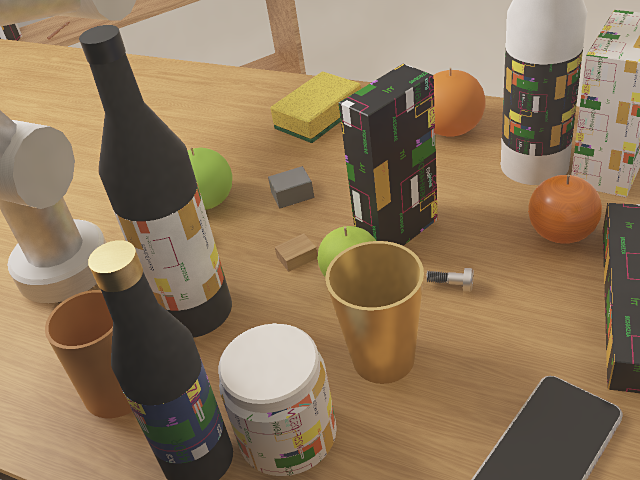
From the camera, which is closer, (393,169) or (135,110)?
(135,110)

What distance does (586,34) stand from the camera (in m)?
2.653

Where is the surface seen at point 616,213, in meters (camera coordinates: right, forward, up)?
(0.288, 0.721, 0.026)

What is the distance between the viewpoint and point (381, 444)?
23.91 inches

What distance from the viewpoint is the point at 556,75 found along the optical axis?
0.737m

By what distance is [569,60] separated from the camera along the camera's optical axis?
730mm

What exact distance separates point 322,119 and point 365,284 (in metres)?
0.349

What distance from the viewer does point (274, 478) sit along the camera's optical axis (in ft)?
1.957

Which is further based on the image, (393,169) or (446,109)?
(446,109)

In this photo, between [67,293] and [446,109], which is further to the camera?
[446,109]

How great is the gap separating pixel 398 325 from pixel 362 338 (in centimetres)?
3.3

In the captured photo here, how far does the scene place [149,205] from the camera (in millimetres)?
612

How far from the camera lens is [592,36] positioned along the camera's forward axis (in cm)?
263.7

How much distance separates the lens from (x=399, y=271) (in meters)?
0.637

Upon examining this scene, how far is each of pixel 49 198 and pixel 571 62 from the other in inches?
20.76

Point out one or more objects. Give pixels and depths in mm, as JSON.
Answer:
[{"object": "cup", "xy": [383, 327], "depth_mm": 589}, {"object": "block", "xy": [291, 187], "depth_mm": 841}]

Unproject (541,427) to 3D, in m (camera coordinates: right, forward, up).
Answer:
(0.176, 0.591, -0.149)

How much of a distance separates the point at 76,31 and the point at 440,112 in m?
1.150
